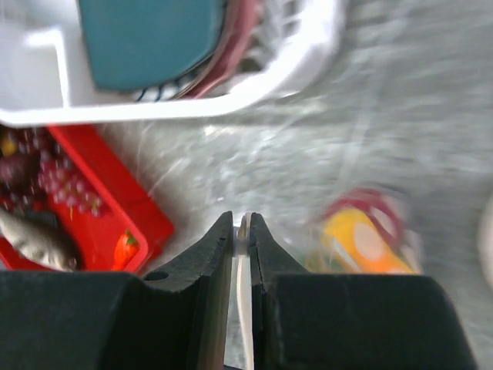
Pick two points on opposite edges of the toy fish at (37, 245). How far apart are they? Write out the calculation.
True size ≈ 6.4 cm
Endpoints: (31, 260), (46, 223)
Size in the image = √((46 - 31)² + (260 - 223)²) = 40 px
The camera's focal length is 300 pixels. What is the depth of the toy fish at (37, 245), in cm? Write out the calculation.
Distance from the camera = focal length · true size / size in the image = 300 · 6.4 / 40 = 48.0 cm
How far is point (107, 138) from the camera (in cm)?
47.6
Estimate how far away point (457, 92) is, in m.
0.284
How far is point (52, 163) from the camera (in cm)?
47.6
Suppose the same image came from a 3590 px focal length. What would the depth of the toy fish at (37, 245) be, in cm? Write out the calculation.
Distance from the camera = focal length · true size / size in the image = 3590 · 6.4 / 40 = 574.4 cm
